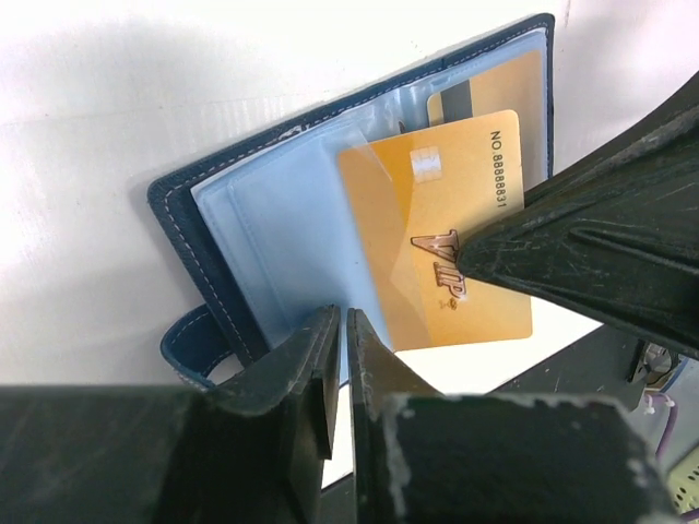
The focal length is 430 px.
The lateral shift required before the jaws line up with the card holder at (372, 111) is 1.0 cm right.
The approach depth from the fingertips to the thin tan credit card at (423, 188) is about 2.5 cm.
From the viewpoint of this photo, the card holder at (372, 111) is 13.2 cm away.
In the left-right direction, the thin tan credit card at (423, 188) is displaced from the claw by 2.6 cm right.
